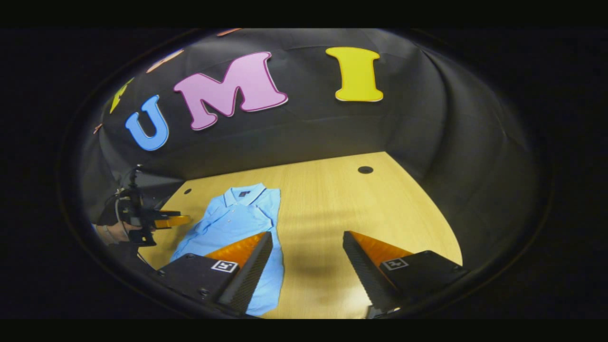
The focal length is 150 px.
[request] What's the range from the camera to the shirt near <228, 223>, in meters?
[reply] Roughly 0.380 m from the viewpoint.
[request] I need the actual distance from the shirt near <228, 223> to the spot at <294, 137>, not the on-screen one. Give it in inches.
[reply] Around 15.8 in.
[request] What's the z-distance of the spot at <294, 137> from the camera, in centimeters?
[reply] It's roughly 50.2 cm from the lens.
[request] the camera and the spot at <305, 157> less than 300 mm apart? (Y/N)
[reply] N
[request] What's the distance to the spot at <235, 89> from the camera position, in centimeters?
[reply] I'd say 30.2 cm.
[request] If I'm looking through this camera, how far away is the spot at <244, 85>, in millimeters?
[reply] Roughly 298 mm.
